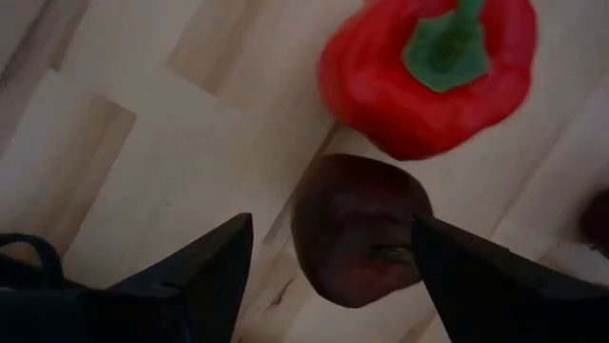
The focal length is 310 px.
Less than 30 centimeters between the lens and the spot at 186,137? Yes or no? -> Yes.
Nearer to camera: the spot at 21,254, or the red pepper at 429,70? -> red pepper at 429,70
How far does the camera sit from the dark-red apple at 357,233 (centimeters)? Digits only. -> 11.3
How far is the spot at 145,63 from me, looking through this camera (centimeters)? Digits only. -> 15.6
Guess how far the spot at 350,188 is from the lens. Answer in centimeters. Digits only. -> 12.0
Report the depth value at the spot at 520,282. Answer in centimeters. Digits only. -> 6.1
